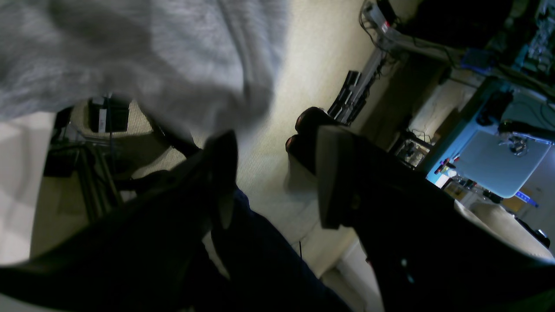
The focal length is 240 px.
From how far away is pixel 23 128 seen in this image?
0.17 m

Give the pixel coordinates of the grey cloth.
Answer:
[129, 56]

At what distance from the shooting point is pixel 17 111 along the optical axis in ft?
0.53

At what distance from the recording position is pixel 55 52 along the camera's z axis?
6.03 inches

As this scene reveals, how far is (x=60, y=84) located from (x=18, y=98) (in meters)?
0.03

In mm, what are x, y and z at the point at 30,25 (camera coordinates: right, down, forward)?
(-155, -82, 141)

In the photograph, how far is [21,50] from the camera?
0.469ft

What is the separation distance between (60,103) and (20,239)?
158mm

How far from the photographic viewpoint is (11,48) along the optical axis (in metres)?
0.14

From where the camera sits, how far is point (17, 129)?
0.17m

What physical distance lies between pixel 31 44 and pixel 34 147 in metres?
0.08

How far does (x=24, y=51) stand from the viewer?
14.4 cm

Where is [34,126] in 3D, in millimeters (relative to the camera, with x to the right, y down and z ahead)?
(-187, -24, 175)

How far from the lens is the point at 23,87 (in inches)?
6.06
